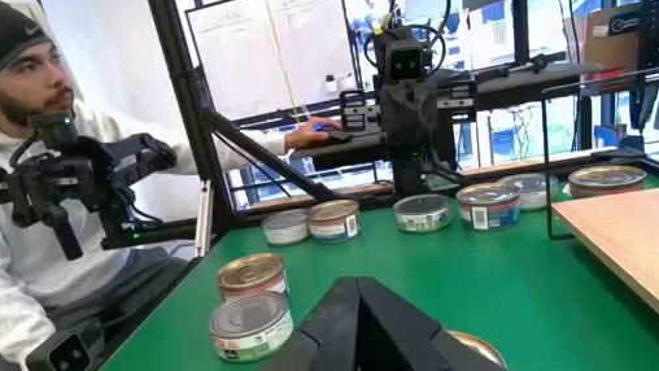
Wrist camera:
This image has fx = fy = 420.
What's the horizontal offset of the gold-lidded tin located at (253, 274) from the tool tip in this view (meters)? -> left: 0.089 meters
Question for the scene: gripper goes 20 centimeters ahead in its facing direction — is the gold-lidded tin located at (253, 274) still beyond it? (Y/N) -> Y
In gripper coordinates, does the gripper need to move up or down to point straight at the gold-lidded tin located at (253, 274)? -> down
